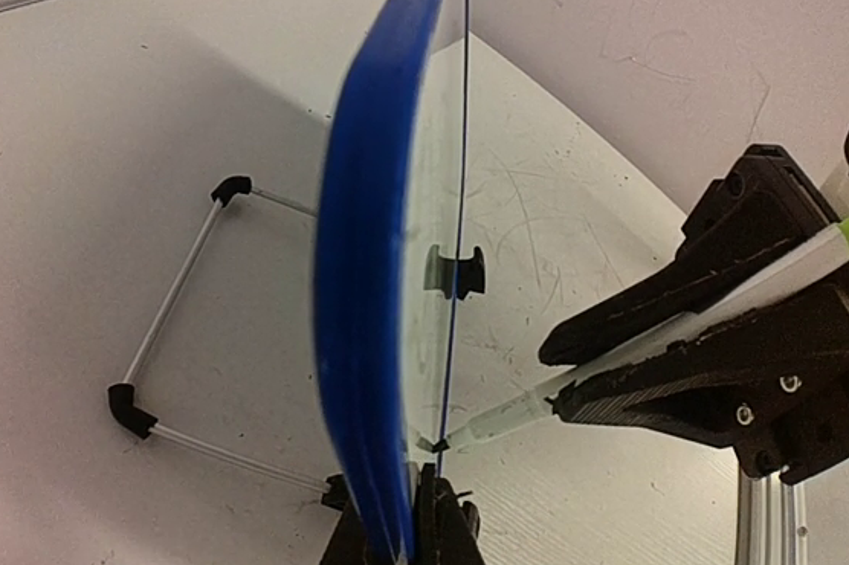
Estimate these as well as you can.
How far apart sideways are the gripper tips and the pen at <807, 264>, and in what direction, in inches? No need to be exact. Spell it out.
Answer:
Right four inches
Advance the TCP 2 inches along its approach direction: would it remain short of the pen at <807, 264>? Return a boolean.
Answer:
False
